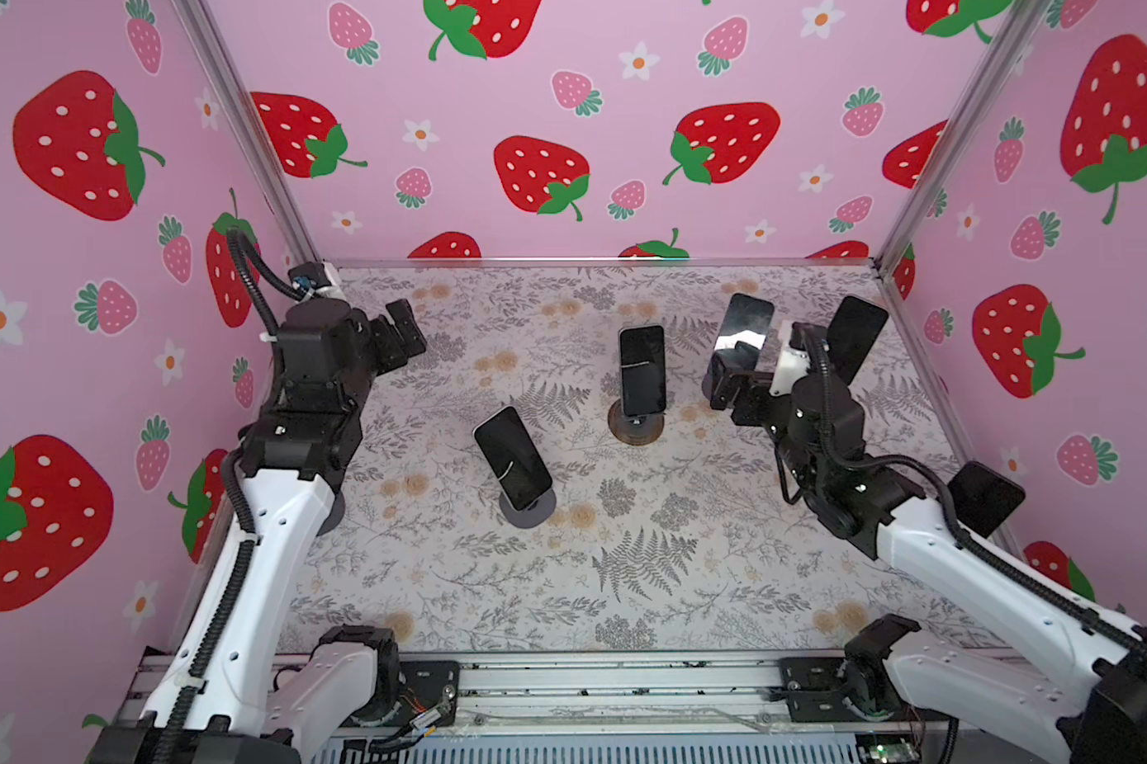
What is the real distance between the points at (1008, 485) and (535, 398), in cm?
66.9
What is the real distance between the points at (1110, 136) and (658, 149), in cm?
61.6
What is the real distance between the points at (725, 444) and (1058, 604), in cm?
53.3
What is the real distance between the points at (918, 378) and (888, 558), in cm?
61.4
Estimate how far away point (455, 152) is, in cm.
108.0
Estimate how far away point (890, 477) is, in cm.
60.2
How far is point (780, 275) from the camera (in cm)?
121.8
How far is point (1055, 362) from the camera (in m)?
0.837
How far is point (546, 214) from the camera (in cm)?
118.0
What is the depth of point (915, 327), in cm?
118.9
